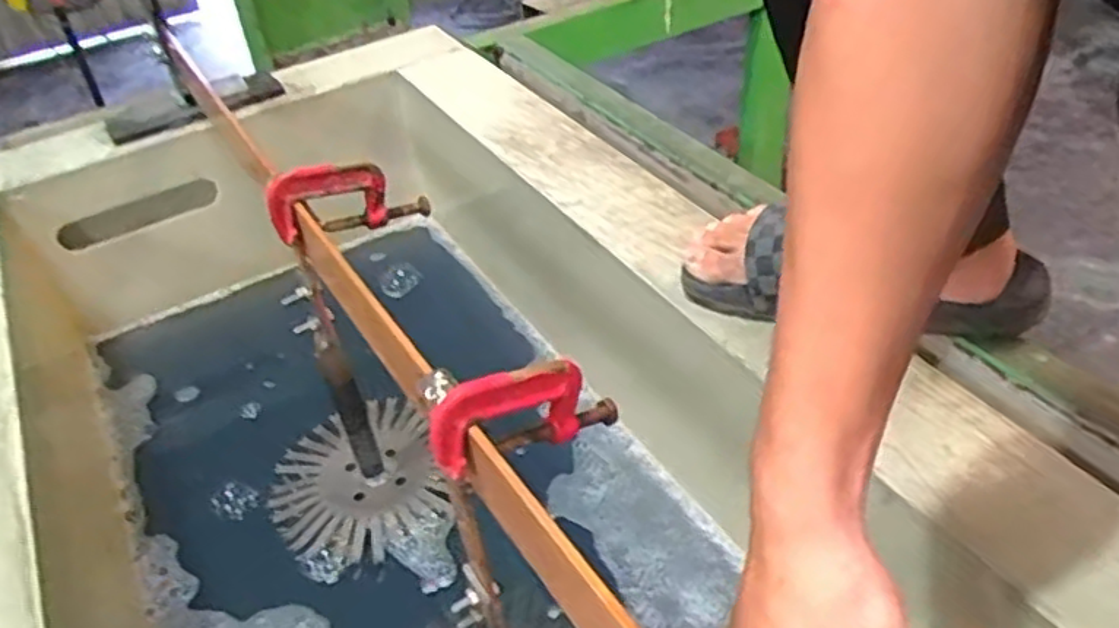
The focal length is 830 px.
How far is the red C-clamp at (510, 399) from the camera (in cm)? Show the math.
Edges: (436, 463), (610, 400)
Real size ≈ 10.4 cm
Size in the image = √((610 − 436)² + (463 − 400)²) = 185 px
Distance = focal length × real size ÷ size in the image = 830 × 10.4 ÷ 185 = 46.7 cm
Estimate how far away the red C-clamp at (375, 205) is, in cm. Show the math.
Edges: (274, 229), (426, 198)
Real size ≈ 12.2 cm
Size in the image = √((426 − 274)² + (229 − 198)²) = 155 px
Distance = focal length × real size ÷ size in the image = 830 × 12.2 ÷ 155 = 65.3 cm
